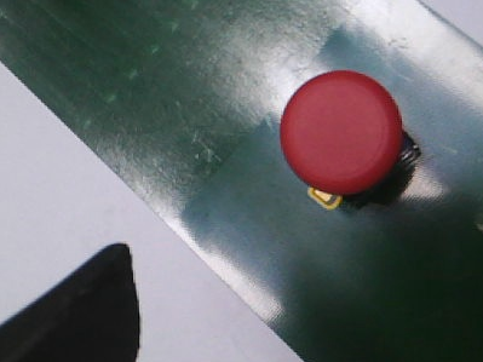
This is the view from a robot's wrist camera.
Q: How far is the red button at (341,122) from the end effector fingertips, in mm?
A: 58 mm
